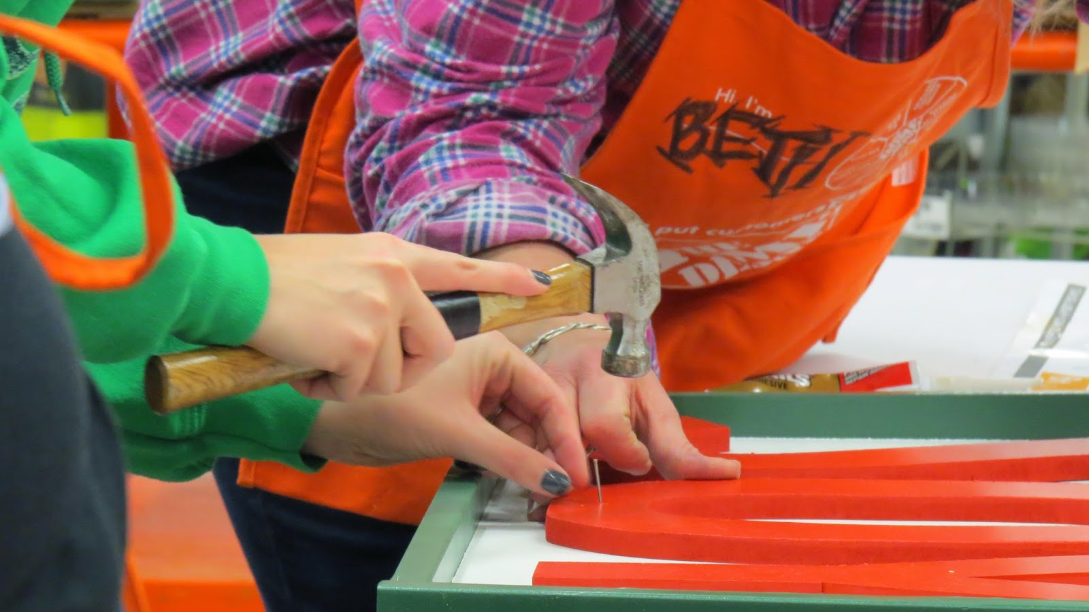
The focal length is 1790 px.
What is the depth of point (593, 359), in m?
1.14
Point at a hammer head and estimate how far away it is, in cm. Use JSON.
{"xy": [622, 281], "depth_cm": 108.3}
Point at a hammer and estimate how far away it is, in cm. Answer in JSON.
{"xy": [466, 314], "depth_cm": 100.5}
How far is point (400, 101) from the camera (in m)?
1.19
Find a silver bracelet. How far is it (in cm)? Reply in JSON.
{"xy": [557, 332], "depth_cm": 114.6}
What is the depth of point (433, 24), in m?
1.16
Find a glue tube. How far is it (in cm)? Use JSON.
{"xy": [834, 381], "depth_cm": 150.5}
